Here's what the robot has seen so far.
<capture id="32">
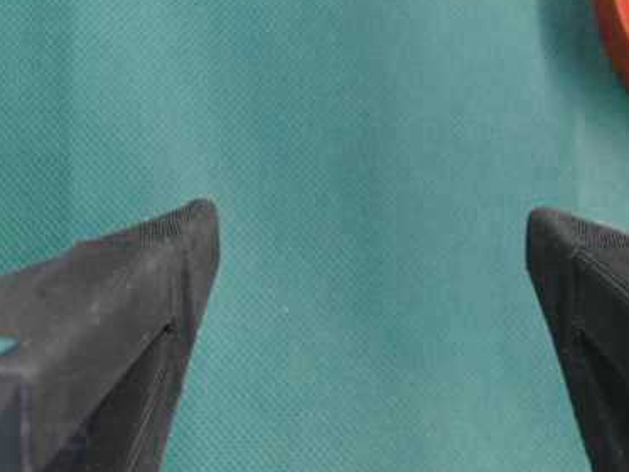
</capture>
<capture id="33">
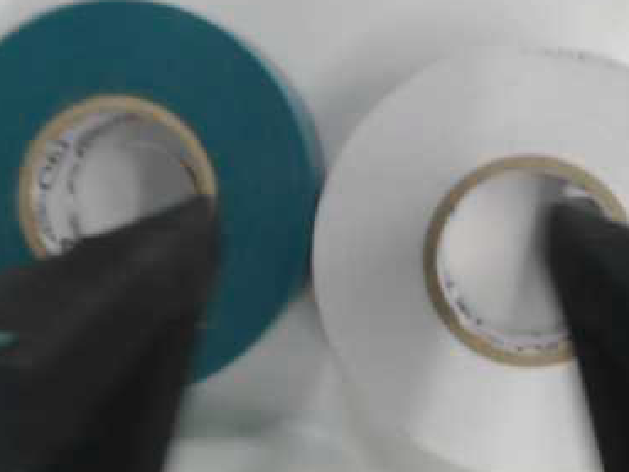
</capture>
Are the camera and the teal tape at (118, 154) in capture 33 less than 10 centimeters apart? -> no
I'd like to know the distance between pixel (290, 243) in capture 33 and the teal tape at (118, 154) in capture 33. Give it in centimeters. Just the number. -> 4.2
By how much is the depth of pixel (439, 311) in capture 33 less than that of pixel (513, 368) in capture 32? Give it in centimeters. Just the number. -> 6.3
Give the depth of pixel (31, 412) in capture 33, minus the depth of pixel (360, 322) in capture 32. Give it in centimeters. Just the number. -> -14.7
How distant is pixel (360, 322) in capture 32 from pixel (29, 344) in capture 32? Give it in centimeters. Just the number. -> 14.8
